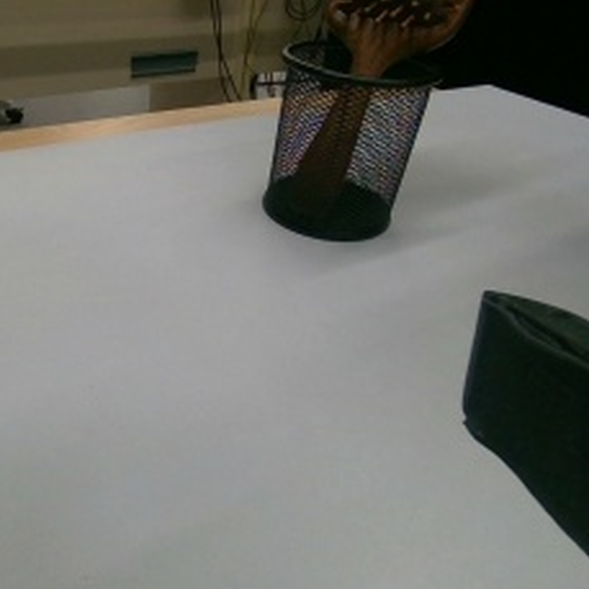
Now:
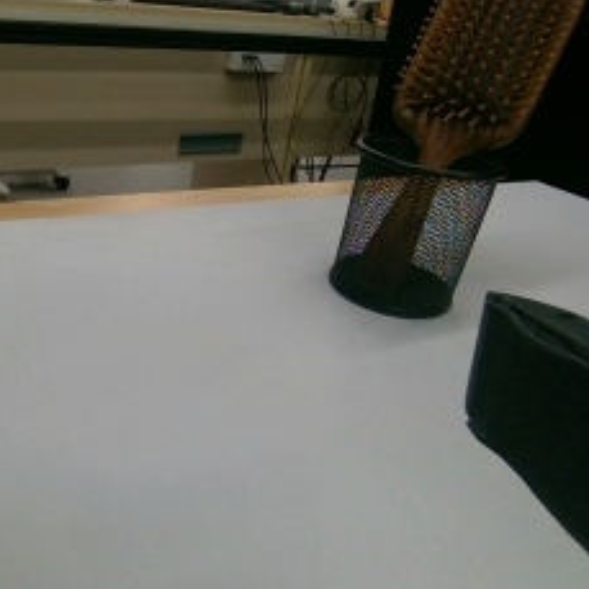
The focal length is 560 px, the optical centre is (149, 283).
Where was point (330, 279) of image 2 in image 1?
[264, 204]
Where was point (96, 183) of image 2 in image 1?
[51, 114]
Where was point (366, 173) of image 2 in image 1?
[293, 87]
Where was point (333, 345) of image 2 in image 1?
[261, 276]
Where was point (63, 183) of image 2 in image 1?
[15, 116]
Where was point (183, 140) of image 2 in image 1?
[135, 61]
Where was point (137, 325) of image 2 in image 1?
[53, 269]
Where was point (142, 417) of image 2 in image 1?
[50, 371]
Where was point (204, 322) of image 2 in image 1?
[126, 261]
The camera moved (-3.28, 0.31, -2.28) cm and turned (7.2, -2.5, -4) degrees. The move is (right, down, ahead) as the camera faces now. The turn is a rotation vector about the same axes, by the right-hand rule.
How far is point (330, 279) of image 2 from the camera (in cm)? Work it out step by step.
In image 1: (264, 204)
Lens distortion: small
Without the rotation = (264, 204) rotated by (-7.2, 2.5, 4) degrees = (291, 283)
Parallax in x = 291 - 330 = -39 px
Pixels from centre = 291 - 149 = 142 px
Depth = (focal length × move right - pixels from centre × move ahead) / parallax = (560 × (-3.28) - 142 × (-2.28)) / (-39) = (-1836.8 - (-323.76)) / (-39) = -1513.04 / (-39) = 38.8 cm
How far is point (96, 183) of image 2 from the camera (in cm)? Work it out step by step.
In image 1: (51, 114)
Lens distortion: small
Without the rotation = (51, 114) rotated by (-7.2, 2.5, 4) degrees = (88, 184)
Parallax in x = 88 - 96 = -8 px, too small to triangulate
Estimated depth ≈ 226.7 cm
